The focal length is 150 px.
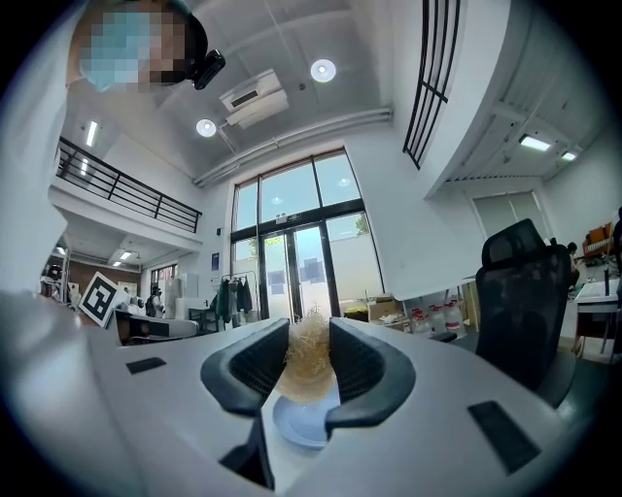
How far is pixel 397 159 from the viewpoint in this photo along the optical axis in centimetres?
258.8

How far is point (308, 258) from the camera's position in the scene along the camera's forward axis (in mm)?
2987

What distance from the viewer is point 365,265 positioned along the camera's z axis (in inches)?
103.32

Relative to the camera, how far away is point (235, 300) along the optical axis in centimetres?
277.4

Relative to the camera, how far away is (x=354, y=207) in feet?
9.583

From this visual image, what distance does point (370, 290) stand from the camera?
248.5 centimetres

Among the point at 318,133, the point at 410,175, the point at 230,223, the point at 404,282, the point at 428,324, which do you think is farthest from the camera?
the point at 230,223

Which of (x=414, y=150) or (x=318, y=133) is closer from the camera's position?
(x=414, y=150)

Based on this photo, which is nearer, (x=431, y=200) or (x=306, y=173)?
(x=431, y=200)

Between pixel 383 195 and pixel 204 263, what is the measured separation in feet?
14.921

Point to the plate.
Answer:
(306, 426)

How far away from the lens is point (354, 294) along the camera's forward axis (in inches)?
100.92

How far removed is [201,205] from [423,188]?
19.032 feet

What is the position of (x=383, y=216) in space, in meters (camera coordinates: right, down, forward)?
(1.342, -0.519, 2.466)

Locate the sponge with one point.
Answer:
[309, 362]

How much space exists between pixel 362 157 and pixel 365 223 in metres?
1.536

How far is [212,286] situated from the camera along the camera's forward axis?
316.8 cm

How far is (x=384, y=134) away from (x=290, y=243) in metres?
3.484

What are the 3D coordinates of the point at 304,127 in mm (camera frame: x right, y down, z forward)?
(-116, -2920, 3048)
